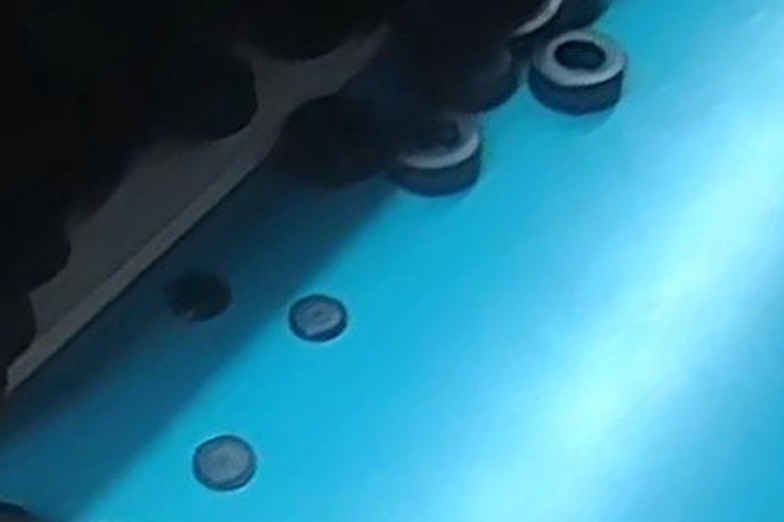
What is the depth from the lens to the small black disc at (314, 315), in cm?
49.4
